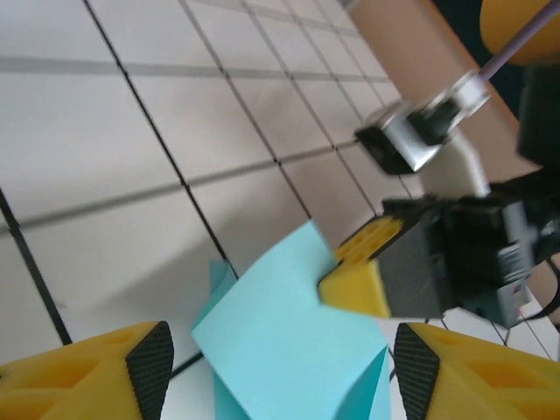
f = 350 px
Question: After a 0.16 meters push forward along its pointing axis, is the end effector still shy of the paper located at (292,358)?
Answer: No

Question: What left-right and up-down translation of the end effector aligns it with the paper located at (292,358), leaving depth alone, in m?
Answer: 0.006 to the right, 0.082 down

